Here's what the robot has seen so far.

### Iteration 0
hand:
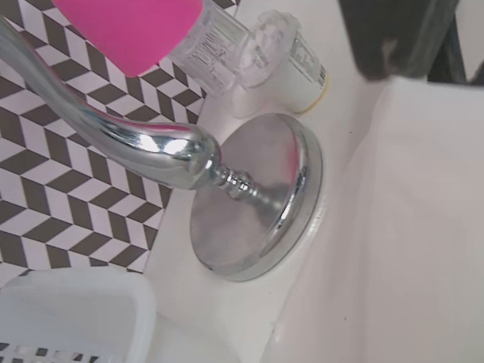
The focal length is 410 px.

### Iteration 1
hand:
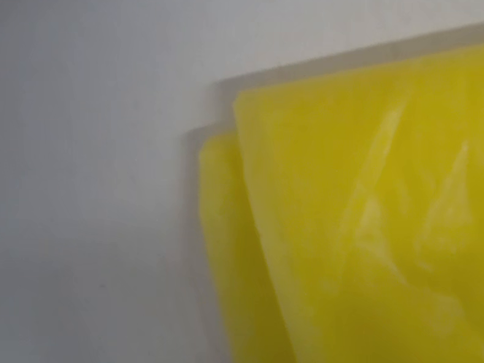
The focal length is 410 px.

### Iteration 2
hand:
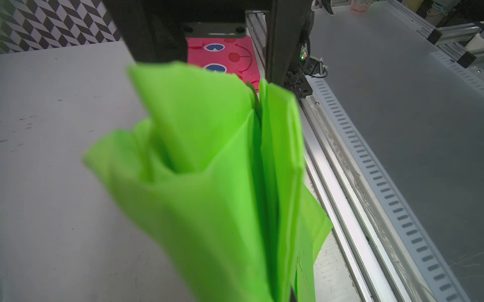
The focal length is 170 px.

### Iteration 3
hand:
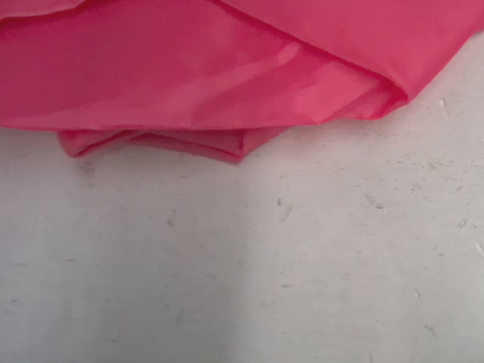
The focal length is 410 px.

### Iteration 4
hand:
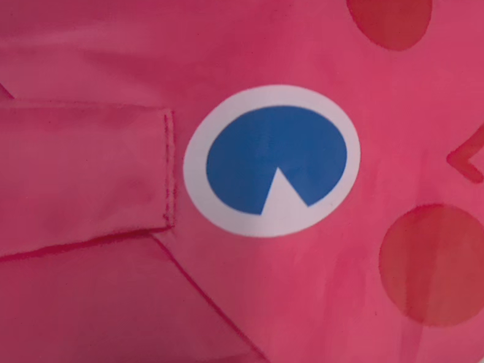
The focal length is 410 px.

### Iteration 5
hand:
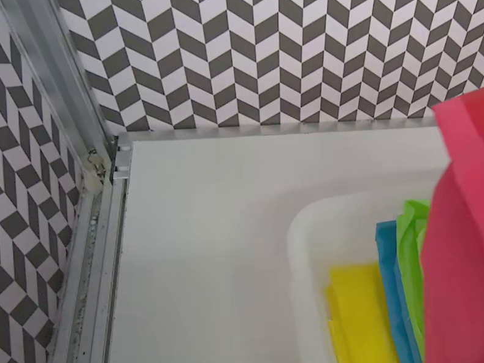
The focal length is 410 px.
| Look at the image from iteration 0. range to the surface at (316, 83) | 361 millimeters |
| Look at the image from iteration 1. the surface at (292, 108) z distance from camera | 78 millimeters |
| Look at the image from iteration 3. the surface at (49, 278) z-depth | 169 millimeters |
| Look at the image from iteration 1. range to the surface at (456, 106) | 68 millimeters |
